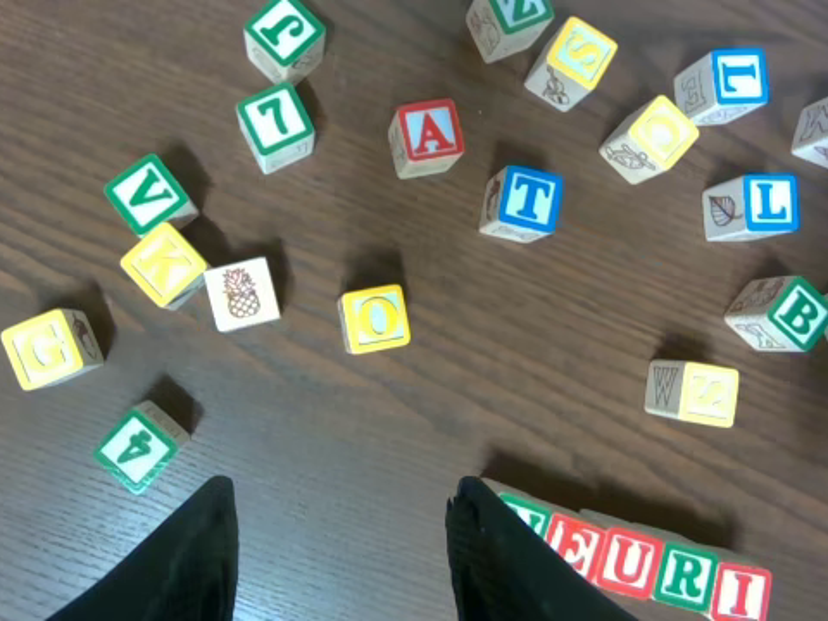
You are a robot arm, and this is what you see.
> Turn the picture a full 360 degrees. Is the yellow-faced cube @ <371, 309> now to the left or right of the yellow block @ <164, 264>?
right
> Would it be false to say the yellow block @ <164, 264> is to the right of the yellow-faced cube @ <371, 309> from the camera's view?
yes
